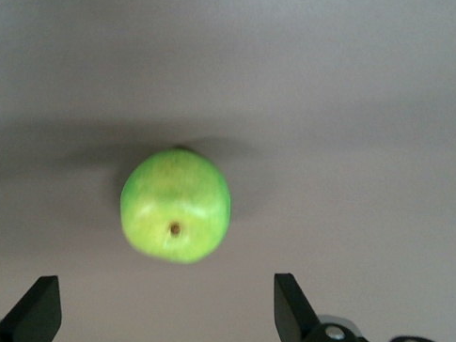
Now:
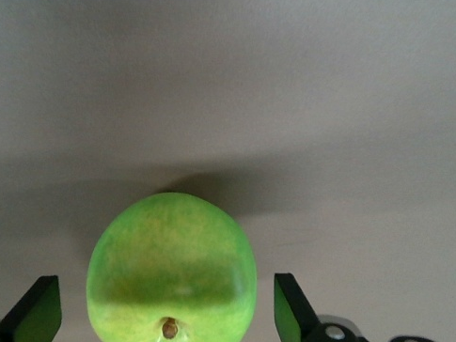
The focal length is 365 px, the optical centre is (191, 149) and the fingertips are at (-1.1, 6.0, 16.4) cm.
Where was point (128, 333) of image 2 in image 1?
[149, 229]
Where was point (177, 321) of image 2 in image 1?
[180, 224]
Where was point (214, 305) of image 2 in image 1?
[204, 210]
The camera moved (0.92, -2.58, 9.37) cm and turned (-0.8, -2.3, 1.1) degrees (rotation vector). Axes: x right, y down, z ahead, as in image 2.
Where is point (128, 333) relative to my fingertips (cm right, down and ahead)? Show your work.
Same point in image 1: (149, 229)
Lens distortion: small
With the camera's turn undone = (149, 229) rotated by (0.8, 2.3, -1.1) degrees = (165, 224)
Disparity in y = 224 - 333 = -109 px
Pixels from centre = 224 - 149 = 75 px
Depth = (focal length * move down - pixels from centre * move ahead) / disparity = (365 * (-2.58) - 75 * 9.37) / (-109) = (-941.7 - 702.75) / (-109) = -1644.45 / (-109) = 15.1 cm
Right of the camera = (x - centre x) * depth / focal length = (128 - 191) * 15.1 / 365 = -2.6 cm
Down from the camera = (y - centre y) * depth / focal length = (333 - 149) * 15.1 / 365 = 7.6 cm
From the fingertips = (right, down, depth) - fingertips = (-2.6, 7.6, 15.1) - (-1.1, 6.0, 16.4) = (-1.5, 1.6, -1.3) cm
Would closing now pinch that exact spot? maybe
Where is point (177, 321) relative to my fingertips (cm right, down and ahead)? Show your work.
Same point in image 1: (180, 224)
Lens distortion: small
With the camera's turn undone = (180, 224) rotated by (0.8, 2.3, -1.1) degrees = (196, 219)
Disparity in y = 219 - 321 = -102 px
Pixels from centre = 219 - 149 = 70 px
Depth = (focal length * move down - pixels from centre * move ahead) / disparity = (365 * (-2.58) - 70 * 9.37) / (-102) = (-941.7 - 655.9) / (-102) = -1597.6 / (-102) = 15.7 cm
Right of the camera = (x - centre x) * depth / focal length = (177 - 191) * 15.7 / 365 = -0.6 cm
Down from the camera = (y - centre y) * depth / focal length = (321 - 149) * 15.7 / 365 = 7.4 cm
From the fingertips = (right, down, depth) - fingertips = (-0.6, 7.4, 15.7) - (-1.1, 6.0, 16.4) = (0.5, 1.4, -0.7) cm
Would closing now pinch that exact spot? maybe
